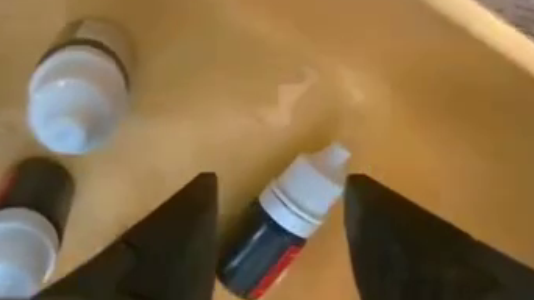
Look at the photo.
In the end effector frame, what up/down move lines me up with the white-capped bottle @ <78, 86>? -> Up by 31 mm.
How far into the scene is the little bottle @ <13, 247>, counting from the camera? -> Approx. 98 mm.
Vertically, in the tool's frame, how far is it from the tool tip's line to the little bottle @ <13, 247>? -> Down by 2 mm.
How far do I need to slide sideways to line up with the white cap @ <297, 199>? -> Right by 4 mm.
